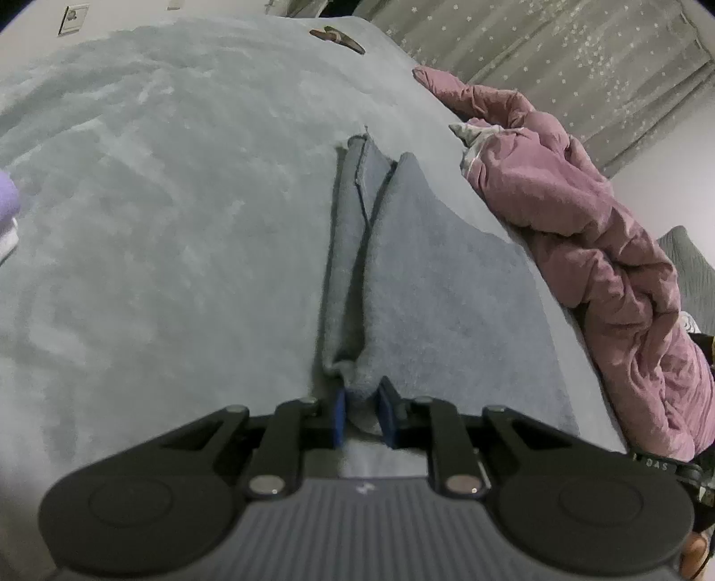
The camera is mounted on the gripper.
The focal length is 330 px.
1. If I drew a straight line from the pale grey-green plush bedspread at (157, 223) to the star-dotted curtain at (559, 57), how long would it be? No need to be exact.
103 in
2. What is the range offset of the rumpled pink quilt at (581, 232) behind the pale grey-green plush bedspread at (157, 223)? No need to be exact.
13 in
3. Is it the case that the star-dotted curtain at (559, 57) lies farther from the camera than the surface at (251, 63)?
yes
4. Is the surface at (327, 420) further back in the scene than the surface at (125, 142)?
no
